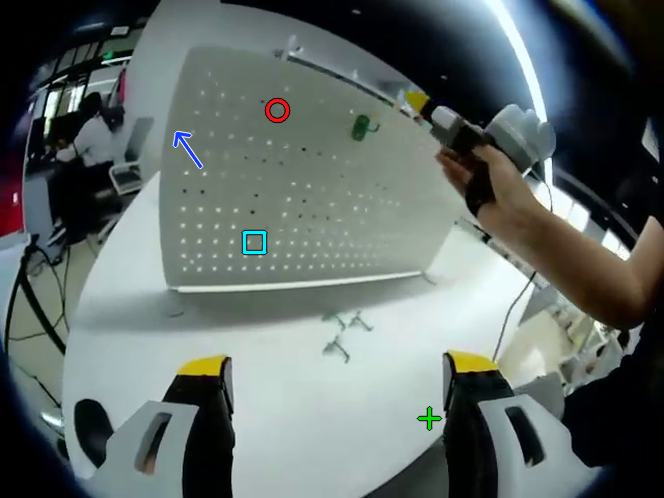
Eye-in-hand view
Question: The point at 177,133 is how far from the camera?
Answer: 7.3 inches.

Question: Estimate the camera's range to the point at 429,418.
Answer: 9.8 inches.

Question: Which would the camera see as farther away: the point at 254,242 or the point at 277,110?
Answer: The point at 254,242.

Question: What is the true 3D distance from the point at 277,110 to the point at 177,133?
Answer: 5.1 inches.

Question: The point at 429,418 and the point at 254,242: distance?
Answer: 15.6 inches.

